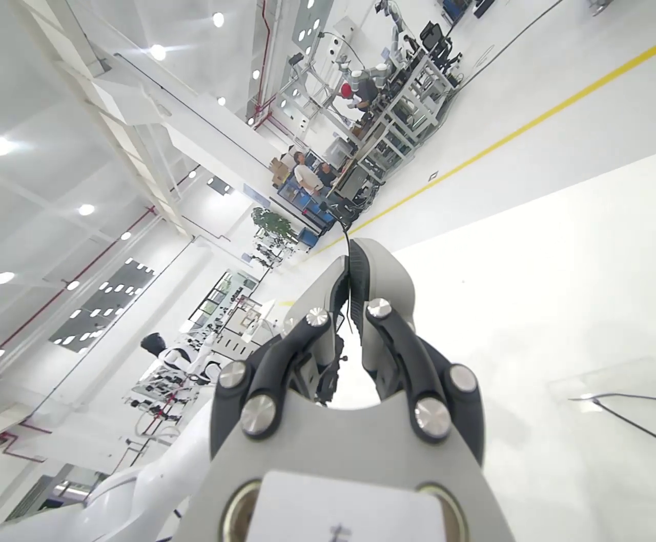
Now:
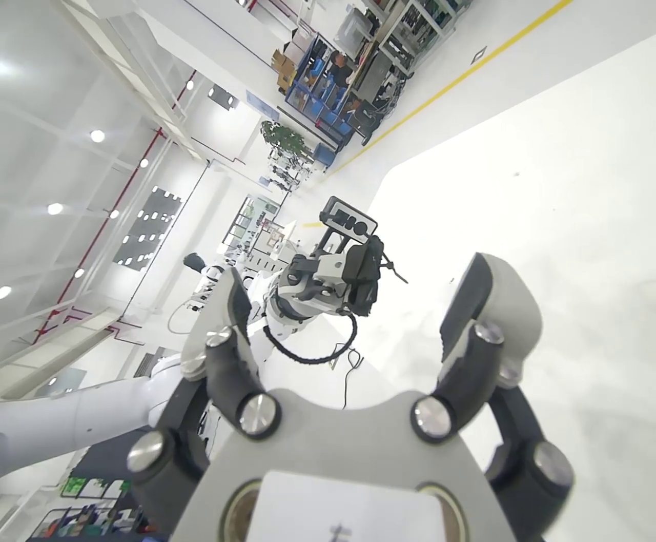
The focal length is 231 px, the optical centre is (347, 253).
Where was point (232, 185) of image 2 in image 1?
[213, 260]
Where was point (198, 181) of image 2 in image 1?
[177, 255]
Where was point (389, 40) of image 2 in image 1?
[365, 159]
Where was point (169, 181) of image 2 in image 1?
[147, 254]
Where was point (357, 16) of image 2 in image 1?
[341, 142]
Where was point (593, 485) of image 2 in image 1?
out of view
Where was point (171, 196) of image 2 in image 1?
[144, 268]
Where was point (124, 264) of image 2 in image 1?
[61, 343]
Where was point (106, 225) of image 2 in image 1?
[58, 297]
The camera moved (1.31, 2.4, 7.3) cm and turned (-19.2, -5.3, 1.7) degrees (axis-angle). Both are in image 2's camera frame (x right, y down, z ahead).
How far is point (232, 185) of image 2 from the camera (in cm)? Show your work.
In image 1: (213, 260)
Lens distortion: small
With the camera's turn undone = (213, 260) rotated by (19.2, 5.3, -1.7) degrees = (234, 186)
Disparity in x = 234 - 232 = 2 px, too small to triangulate
Depth by eye ≈ 607.9 cm
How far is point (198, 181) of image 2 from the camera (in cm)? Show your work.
In image 1: (177, 255)
Lens distortion: small
With the camera's turn undone = (177, 255) rotated by (19.2, 5.3, -1.7) degrees = (200, 182)
Disparity in x = 200 - 198 = 2 px, too small to triangulate
Depth by eye ≈ 590.2 cm
